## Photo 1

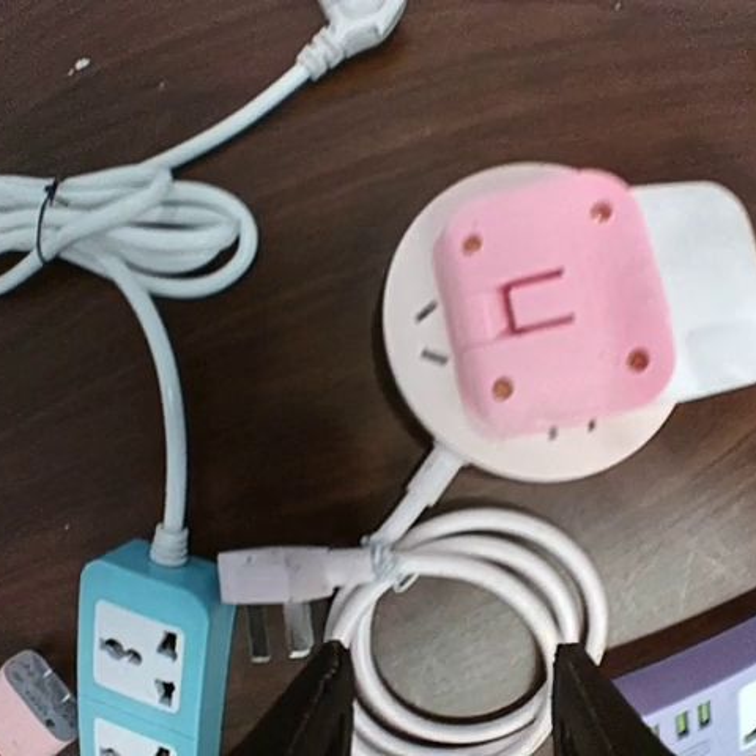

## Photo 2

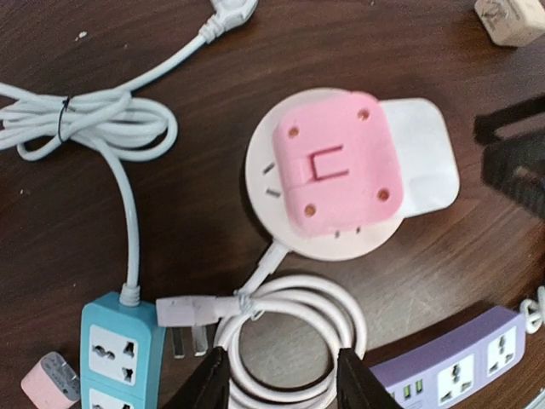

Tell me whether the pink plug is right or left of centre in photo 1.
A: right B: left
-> B
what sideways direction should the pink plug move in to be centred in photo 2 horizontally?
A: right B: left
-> A
